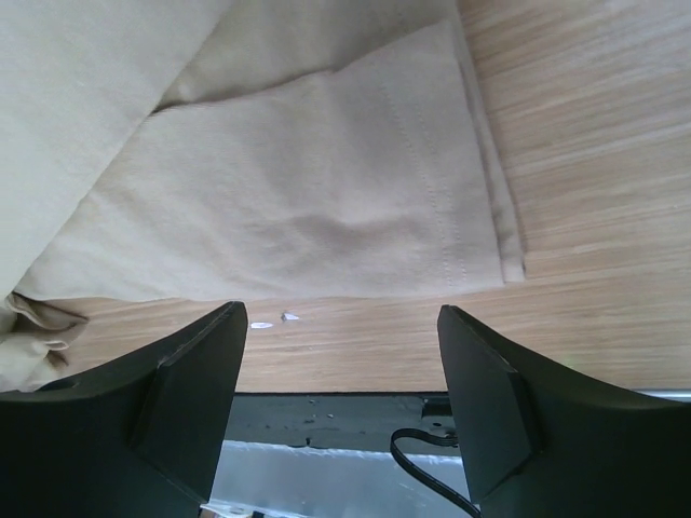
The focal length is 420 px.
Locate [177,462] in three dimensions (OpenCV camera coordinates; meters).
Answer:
(-0.037, 0.045, 0.092)

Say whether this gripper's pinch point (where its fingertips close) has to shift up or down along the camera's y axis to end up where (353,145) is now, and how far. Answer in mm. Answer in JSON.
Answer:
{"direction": "up", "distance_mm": 60}

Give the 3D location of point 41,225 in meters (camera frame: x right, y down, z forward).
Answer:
(-0.179, -0.020, 0.245)

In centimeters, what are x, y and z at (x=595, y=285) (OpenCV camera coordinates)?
(10.8, 1.2, 18.2)

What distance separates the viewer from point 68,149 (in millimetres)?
192

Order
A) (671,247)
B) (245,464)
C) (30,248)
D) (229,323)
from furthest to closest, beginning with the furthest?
(245,464), (30,248), (671,247), (229,323)

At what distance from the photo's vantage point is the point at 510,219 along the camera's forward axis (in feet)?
0.536

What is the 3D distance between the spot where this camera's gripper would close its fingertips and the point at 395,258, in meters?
0.055

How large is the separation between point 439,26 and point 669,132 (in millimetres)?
77

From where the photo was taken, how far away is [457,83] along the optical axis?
5.10 inches

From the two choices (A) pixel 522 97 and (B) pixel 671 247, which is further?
(B) pixel 671 247

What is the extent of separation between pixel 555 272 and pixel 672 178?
0.187ft

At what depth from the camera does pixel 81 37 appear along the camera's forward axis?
0.148 meters

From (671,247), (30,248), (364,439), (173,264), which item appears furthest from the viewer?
(364,439)

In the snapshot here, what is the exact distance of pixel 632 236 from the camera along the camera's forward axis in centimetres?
15.9

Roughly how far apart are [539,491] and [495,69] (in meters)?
0.111

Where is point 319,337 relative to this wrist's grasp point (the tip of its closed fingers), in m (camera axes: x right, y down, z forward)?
(-0.015, 0.032, 0.121)

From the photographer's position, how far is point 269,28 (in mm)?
131

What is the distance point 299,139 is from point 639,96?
0.361ft

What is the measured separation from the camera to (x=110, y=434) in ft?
0.216

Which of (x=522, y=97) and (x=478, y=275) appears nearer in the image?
(x=522, y=97)

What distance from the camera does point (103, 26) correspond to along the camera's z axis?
143 mm

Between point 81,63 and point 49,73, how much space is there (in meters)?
0.018

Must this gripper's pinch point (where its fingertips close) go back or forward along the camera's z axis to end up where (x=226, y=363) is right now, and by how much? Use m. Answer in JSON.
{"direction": "back", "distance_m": 0.023}

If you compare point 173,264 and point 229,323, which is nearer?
point 229,323

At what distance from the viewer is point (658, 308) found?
7.23 inches

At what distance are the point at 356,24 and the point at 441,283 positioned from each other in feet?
0.385
